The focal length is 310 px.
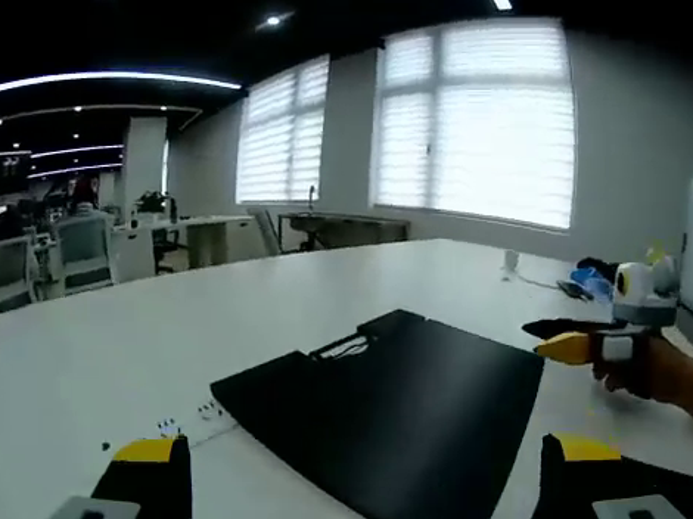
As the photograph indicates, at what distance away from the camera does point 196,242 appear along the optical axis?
352.9 centimetres

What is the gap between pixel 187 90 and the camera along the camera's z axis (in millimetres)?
4082

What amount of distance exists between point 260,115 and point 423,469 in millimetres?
4576

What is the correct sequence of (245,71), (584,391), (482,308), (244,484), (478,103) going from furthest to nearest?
(245,71)
(478,103)
(482,308)
(584,391)
(244,484)

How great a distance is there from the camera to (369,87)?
2.685 metres

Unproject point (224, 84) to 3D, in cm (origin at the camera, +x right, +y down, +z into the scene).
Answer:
(-172.8, -248.3, 365.8)

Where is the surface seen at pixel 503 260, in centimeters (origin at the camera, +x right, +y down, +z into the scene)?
(64.9, -0.9, 118.2)

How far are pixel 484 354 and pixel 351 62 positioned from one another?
3271 mm

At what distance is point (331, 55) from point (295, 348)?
3.542m

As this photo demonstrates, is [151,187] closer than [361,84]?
No

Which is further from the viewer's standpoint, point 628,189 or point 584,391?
point 628,189

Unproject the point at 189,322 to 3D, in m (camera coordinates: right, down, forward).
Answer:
(-0.242, 0.089, 0.429)

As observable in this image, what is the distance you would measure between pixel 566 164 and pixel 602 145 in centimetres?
32.3

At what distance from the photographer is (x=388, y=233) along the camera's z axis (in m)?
2.475

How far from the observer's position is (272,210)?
12.902 feet

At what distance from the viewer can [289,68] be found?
3495 mm

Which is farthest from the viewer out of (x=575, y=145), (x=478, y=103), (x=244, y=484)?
(x=478, y=103)

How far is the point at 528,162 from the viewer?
1879mm

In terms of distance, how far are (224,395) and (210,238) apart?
11.280 feet

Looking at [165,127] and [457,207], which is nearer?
[457,207]

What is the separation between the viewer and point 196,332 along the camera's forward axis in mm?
394

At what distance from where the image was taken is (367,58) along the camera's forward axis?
2.650 m

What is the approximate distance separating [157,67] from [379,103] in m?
3.017
